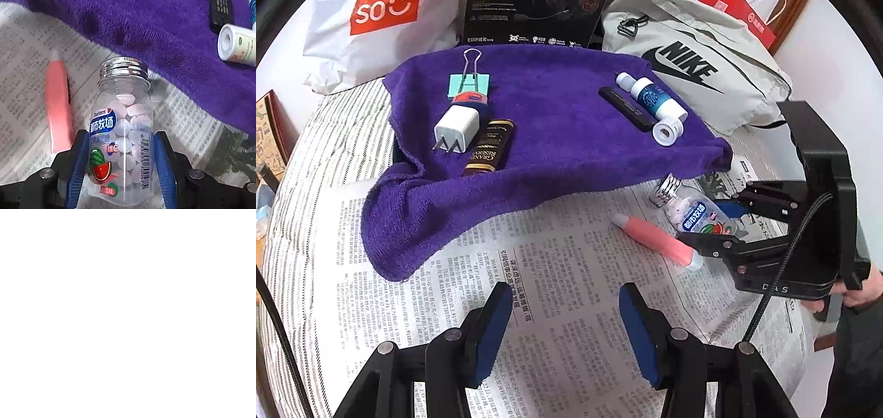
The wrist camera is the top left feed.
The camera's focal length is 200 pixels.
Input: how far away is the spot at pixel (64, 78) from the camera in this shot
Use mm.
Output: It's 127 millimetres away.
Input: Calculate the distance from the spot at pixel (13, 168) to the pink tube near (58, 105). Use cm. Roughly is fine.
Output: Estimated: 6 centimetres.
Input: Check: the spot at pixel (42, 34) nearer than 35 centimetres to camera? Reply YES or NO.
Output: YES
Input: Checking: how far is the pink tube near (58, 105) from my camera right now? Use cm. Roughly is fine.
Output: I'd say 12 centimetres.
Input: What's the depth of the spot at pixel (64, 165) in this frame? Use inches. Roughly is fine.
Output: I'd estimate 3 inches.
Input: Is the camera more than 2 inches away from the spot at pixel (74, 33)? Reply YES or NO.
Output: YES
